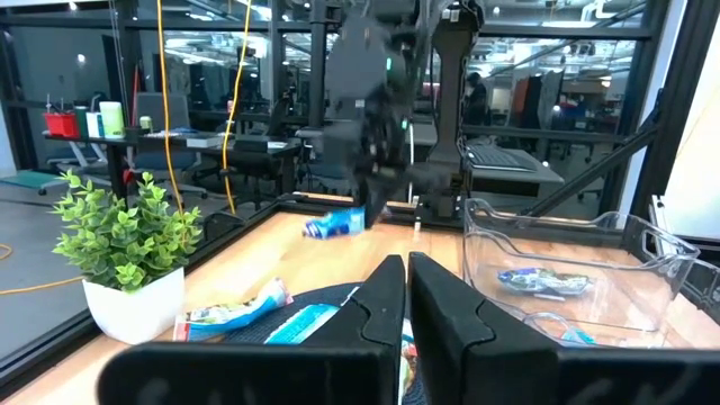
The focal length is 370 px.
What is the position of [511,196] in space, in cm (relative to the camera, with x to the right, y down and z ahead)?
(41.9, -2.8, 102.9)

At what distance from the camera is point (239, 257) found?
577 mm

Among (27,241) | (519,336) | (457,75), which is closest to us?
(519,336)

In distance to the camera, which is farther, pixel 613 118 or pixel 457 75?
pixel 613 118

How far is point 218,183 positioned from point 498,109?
272.4cm

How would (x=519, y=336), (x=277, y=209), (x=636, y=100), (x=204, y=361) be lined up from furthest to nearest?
(x=636, y=100) > (x=277, y=209) > (x=519, y=336) > (x=204, y=361)

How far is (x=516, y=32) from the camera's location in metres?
3.137

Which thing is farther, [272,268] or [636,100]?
[636,100]

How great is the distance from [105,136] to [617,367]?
2.543 meters

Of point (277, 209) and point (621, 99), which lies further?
point (621, 99)

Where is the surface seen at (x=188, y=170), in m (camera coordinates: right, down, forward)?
(-1.647, -0.337, 3.414)

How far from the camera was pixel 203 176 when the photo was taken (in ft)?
11.423

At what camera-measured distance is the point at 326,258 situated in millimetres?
590

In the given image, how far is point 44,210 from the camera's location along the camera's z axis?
3.156m

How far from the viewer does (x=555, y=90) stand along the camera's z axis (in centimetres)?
322.5

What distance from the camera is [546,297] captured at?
471 millimetres

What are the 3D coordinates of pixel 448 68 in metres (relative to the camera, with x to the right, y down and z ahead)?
(0.148, -0.242, 0.635)

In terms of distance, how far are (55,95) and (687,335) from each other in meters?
4.816

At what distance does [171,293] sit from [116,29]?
3.919 metres

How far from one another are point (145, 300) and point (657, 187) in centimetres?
79.6

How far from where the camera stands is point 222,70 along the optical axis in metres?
3.459

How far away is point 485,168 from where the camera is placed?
1082 millimetres

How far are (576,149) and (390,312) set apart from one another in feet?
12.468
